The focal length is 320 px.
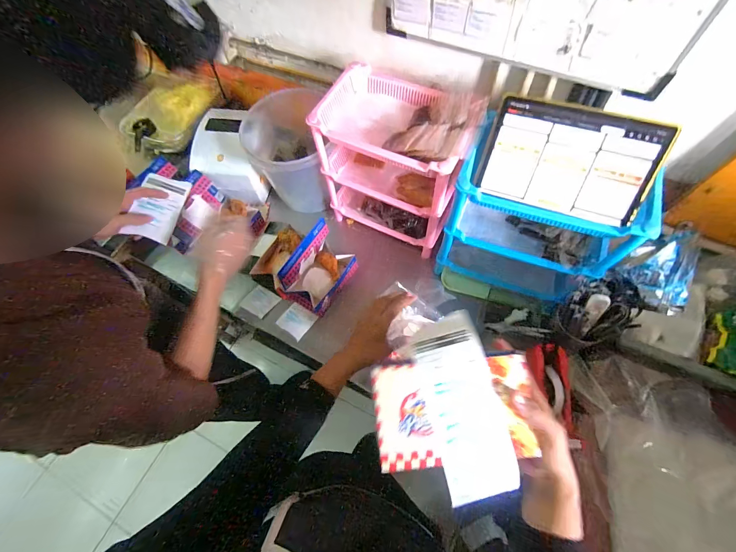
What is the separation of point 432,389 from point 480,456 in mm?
89

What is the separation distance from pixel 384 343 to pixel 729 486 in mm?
653

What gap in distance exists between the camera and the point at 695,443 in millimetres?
573

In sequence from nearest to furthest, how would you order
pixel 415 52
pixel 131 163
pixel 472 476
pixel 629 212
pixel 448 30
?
1. pixel 472 476
2. pixel 629 212
3. pixel 448 30
4. pixel 415 52
5. pixel 131 163

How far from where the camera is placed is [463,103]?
1.964 ft

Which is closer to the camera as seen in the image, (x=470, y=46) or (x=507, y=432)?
(x=507, y=432)

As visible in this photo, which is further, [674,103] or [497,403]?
[674,103]

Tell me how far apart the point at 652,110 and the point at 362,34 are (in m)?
0.577

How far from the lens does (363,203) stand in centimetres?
89.3

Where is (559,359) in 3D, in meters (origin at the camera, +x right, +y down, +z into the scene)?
(0.387, 0.169, 0.644)

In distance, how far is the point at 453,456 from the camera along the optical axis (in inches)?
14.01

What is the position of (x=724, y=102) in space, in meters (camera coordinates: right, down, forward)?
(0.575, -0.279, 0.515)

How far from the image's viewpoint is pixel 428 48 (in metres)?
0.638

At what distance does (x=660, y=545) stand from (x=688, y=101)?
734 millimetres

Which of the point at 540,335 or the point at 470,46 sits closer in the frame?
the point at 470,46

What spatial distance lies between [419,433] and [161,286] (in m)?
0.845

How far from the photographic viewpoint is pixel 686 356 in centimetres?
59.8

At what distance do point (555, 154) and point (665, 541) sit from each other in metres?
0.651

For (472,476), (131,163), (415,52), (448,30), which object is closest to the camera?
(472,476)

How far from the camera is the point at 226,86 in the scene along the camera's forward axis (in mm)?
946

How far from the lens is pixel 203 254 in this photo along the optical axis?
0.565m

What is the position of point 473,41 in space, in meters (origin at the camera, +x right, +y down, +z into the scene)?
(0.188, -0.420, 0.572)

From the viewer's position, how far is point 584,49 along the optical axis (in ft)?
1.637
